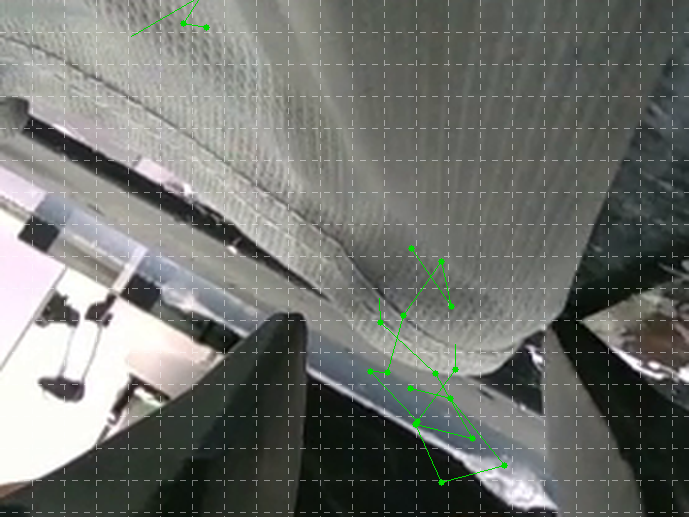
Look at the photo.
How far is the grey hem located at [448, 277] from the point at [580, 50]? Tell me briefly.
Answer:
Just about 2.2 inches.
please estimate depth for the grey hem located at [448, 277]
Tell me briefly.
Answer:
Roughly 4.5 inches.
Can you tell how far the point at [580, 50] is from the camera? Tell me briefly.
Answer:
2.4 inches.
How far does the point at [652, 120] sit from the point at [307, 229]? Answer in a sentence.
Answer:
It comes to 2.8 inches.
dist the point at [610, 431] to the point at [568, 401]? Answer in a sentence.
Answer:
They're about 1.0 inches apart.
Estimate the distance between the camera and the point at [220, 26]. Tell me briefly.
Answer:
About 3.8 inches from the camera.
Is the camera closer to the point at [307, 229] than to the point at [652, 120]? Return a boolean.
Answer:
false
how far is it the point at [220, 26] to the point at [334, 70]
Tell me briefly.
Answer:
About 0.8 inches, straight-line.
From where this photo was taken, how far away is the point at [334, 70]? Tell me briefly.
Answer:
About 3.2 inches from the camera.
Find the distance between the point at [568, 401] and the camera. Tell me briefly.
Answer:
4.8 inches, roughly.
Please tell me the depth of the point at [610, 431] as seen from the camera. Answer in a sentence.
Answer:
It's 3.8 inches away.
